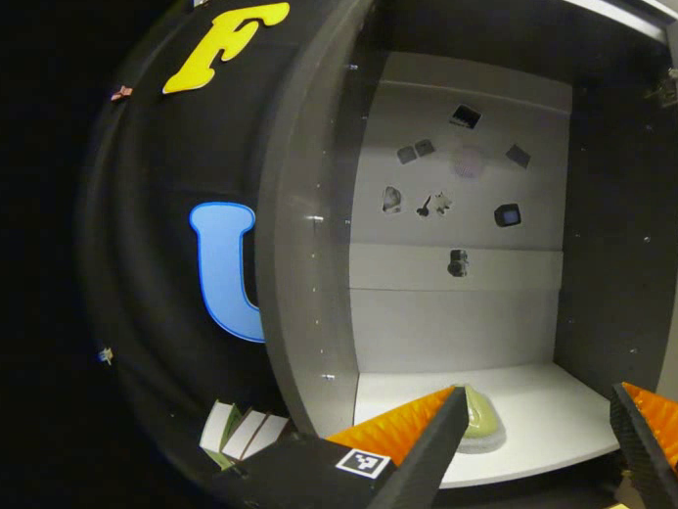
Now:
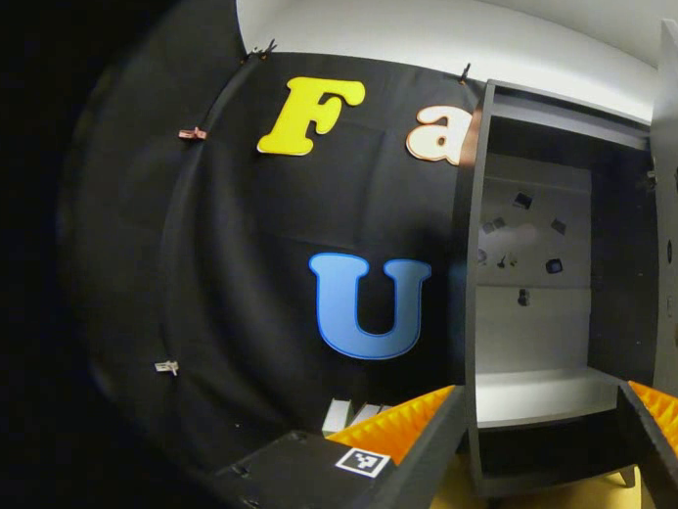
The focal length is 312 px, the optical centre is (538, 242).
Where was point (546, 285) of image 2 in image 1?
[494, 244]
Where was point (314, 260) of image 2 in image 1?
[195, 213]
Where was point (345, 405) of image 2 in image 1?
[228, 410]
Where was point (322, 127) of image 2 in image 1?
[229, 54]
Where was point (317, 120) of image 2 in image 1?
[226, 48]
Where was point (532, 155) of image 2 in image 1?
[482, 50]
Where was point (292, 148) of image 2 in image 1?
[193, 82]
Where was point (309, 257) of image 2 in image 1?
[190, 210]
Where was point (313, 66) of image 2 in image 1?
out of view
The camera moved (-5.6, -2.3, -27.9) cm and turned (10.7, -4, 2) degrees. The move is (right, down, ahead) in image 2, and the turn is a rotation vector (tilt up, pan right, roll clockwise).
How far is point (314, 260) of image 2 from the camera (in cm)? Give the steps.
Match in image 1: (195, 213)
Lens distortion: too large to triangulate
Estimated depth ~ 64.2 cm
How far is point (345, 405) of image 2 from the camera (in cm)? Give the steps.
Match in image 1: (228, 410)
Lens distortion: too large to triangulate
Estimated depth ~ 45.7 cm
